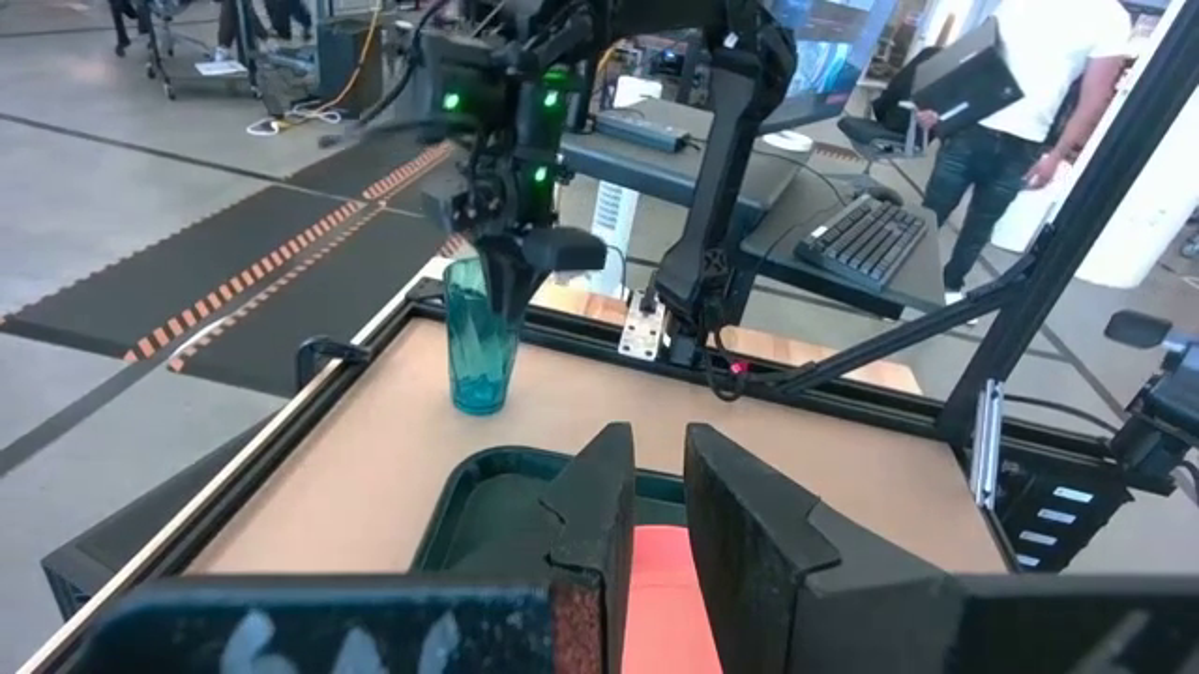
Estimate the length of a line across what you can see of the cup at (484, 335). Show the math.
True size ≈ 7.7 cm
Endpoints: (448, 338), (518, 334)
Size in the image = √((518 - 448)² + (338 - 334)²) = 70 px
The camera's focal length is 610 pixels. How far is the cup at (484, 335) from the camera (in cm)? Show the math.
Depth = focal length · true size / size in the image = 610 · 7.7 / 70 = 67.1 cm
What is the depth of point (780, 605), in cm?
6.4
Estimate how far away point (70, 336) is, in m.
2.31
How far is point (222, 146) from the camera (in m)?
4.11
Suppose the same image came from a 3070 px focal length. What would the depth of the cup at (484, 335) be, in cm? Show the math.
Depth = focal length · true size / size in the image = 3070 · 7.7 / 70 = 337.7 cm
